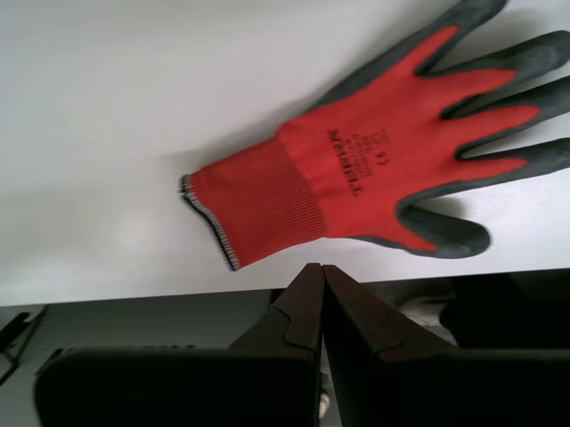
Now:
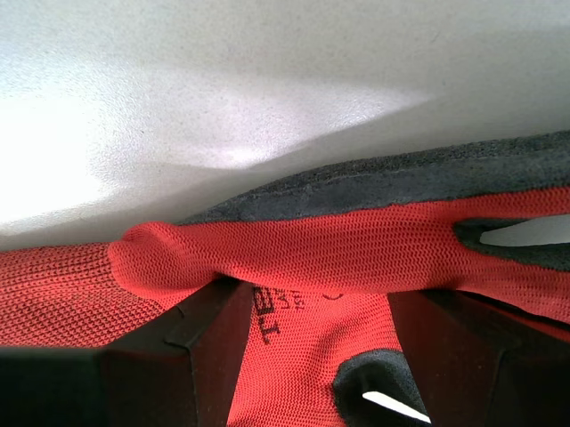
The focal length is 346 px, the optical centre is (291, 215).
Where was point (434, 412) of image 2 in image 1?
on the gripper
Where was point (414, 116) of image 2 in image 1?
[385, 14]
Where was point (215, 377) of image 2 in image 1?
on the gripper
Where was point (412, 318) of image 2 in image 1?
on the gripper
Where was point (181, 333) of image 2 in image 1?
on the gripper
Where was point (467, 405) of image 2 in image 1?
on the gripper
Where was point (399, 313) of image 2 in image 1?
on the gripper
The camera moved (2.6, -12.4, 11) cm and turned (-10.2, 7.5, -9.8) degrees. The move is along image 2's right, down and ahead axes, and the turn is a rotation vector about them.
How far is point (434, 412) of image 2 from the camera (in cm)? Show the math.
Match in image 1: it moves with the camera, so can't triangulate
Depth by eye ~ 7.8 cm
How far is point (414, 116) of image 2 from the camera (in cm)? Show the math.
Match in image 1: (385, 14)
Lens distortion: small
Without the rotation = (385, 14) rotated by (10.2, -7.5, 9.8) degrees = (387, -51)
Parallax in y = -51 - 116 = -167 px
Pixels from centre = -51 - 215 = -266 px
Depth = (focal length * move down - pixels from centre * move ahead) / parallax = (346 * (-12.4) - (-266) * 11) / (-167) = (-4290.4 - (-2926)) / (-167) = -1364.4 / (-167) = 8.2 cm
